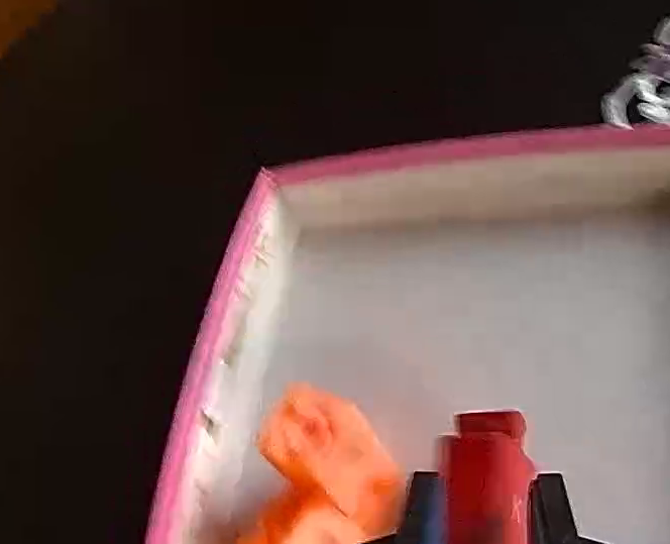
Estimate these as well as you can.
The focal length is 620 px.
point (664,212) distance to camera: 18cm.
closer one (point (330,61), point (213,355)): Point (213,355).
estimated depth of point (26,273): 32cm.
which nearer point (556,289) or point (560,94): Point (556,289).
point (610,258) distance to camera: 18cm.
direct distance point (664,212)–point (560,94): 8cm.
